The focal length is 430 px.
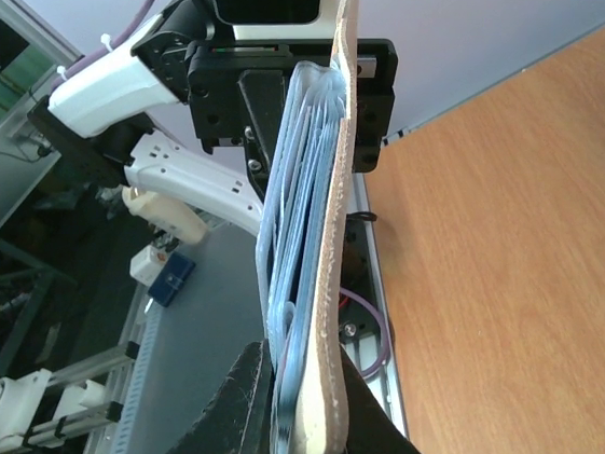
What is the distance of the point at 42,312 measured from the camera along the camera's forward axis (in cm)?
338.8

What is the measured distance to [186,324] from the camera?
30.10 inches

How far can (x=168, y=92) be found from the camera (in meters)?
0.335

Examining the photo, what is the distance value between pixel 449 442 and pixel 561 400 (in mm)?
105

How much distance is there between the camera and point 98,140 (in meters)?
0.451

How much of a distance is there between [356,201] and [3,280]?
3641 mm

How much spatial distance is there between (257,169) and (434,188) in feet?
1.445

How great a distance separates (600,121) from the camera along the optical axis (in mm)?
498

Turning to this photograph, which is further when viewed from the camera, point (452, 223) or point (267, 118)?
point (452, 223)

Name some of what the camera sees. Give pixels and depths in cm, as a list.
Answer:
- card holder (329,281): 7.4 cm

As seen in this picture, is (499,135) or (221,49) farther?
(499,135)

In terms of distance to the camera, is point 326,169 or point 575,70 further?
point 575,70

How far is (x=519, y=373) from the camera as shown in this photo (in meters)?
0.400

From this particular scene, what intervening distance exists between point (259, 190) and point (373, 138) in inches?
2.65

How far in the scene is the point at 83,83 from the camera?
14.79 inches

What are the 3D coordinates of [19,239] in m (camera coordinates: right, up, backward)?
(-2.781, -0.128, -4.069)

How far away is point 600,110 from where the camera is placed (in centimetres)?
50.6

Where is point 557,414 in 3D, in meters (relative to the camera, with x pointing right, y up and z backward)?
(0.215, -0.159, -0.366)
